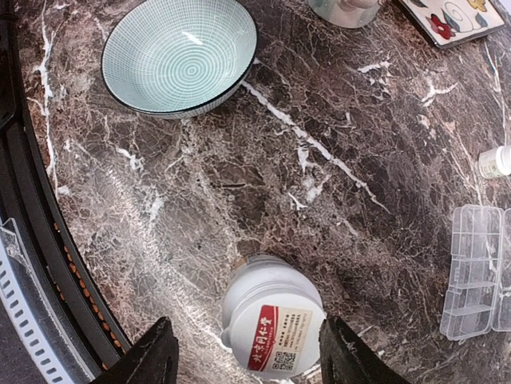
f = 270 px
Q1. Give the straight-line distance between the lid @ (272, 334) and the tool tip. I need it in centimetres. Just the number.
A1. 0.9

